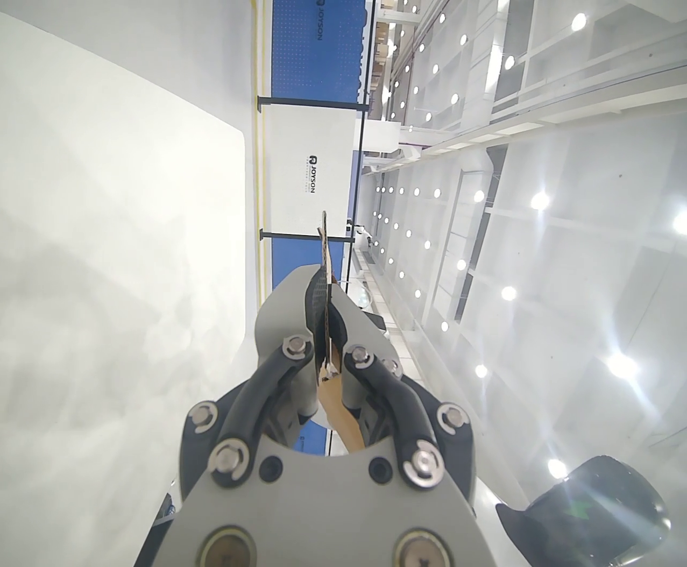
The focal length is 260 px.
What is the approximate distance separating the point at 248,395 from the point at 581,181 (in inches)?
212.85

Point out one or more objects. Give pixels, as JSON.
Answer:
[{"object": "carton", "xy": [325, 242]}]

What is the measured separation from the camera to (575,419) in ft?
11.500

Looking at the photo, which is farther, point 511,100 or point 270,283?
point 511,100

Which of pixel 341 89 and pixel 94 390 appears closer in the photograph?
pixel 94 390

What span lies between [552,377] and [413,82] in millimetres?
7470

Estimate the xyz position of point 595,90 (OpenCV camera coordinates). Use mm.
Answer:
(3345, -2560, 3230)

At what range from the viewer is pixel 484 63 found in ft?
15.944

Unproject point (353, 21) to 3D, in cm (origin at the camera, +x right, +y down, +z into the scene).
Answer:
(10.3, -257.4, 242.0)

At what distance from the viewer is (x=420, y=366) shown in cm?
662.8

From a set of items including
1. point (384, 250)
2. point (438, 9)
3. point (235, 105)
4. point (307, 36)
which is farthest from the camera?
point (384, 250)

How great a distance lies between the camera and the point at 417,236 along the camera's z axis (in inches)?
301.24

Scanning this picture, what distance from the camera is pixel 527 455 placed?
13.036 ft

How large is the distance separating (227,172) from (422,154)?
23.315 feet

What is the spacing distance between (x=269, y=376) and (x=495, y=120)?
6.564 metres

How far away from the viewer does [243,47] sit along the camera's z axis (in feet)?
6.760

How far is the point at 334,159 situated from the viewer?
286.1cm

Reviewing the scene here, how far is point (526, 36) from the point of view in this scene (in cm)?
420.6
